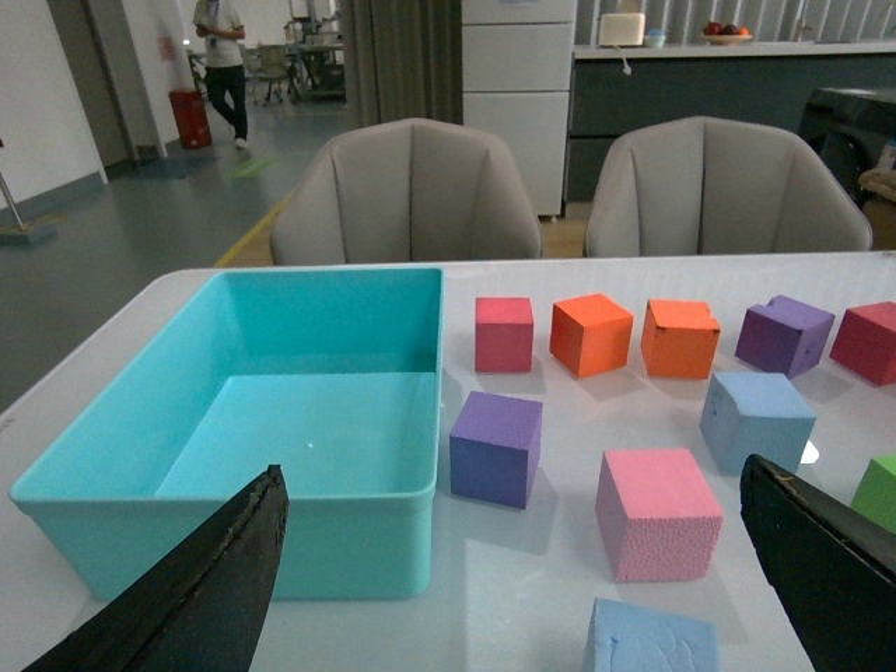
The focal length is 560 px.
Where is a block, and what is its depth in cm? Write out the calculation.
Location: (658, 510)
Endpoints: (657, 448), (660, 580)
Size in pixels = √((660 − 657)² + (580 − 448)²) = 132 px
True size ≈ 8.5 cm
Depth = focal length × true size / size in pixels = 560 × 8.5 / 132 = 36.1 cm
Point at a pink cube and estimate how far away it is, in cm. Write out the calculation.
Location: (506, 322)
Endpoints: (504, 297), (504, 371)
Size in pixels = 371 − 297 = 74 px
True size ≈ 7.8 cm
Depth = focal length × true size / size in pixels = 560 × 7.8 / 74 = 59.0 cm
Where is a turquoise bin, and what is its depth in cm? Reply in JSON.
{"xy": [305, 371], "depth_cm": 59.8}
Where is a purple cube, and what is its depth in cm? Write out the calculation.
Location: (786, 332)
Endpoints: (744, 322), (823, 351)
Size in pixels = √((823 − 744)² + (351 − 322)²) = 84 px
True size ≈ 8.3 cm
Depth = focal length × true size / size in pixels = 560 × 8.3 / 84 = 55.3 cm
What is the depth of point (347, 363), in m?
0.609
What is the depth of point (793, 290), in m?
0.758
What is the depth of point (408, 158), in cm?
104.1
